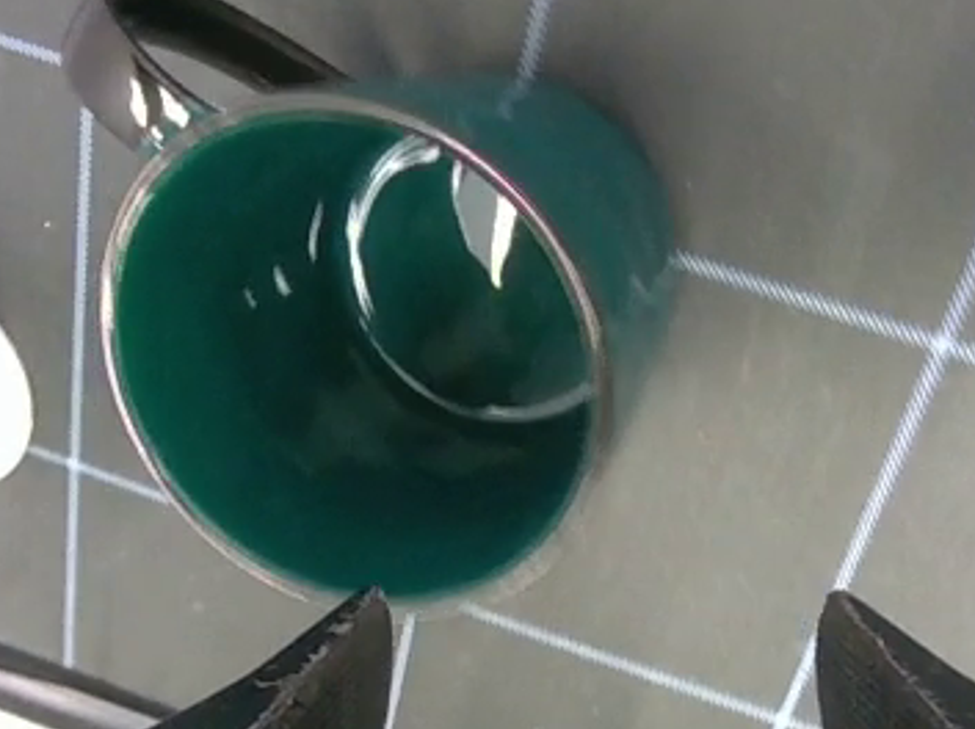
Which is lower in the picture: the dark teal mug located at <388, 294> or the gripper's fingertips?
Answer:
In the picture, the gripper's fingertips appear lower than the dark teal mug located at <388, 294>.
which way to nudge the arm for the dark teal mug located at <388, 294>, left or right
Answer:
The dark teal mug located at <388, 294>? left.
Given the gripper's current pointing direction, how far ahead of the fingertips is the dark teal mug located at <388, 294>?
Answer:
11.3 cm.
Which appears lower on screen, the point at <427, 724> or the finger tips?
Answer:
In the shot, the point at <427, 724> appears lower than the finger tips.
